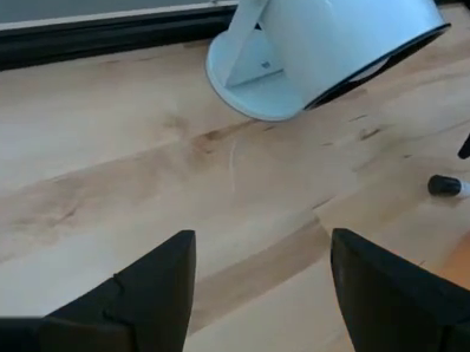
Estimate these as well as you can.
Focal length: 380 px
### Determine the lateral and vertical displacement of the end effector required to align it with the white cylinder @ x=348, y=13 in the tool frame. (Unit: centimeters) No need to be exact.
right: 6 cm, up: 7 cm

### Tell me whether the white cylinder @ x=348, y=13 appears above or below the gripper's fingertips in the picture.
above

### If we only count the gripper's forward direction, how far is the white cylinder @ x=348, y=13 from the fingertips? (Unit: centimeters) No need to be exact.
about 15 cm

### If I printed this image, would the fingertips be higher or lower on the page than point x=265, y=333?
higher

